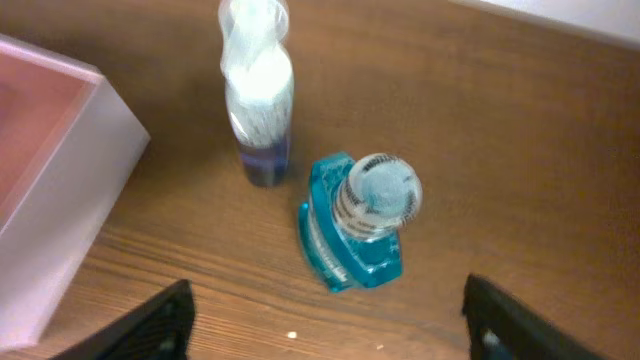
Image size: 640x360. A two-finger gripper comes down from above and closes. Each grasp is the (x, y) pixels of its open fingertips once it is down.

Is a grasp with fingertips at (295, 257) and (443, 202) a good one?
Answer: Yes

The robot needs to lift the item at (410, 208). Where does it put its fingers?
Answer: [[294, 237], [435, 201]]

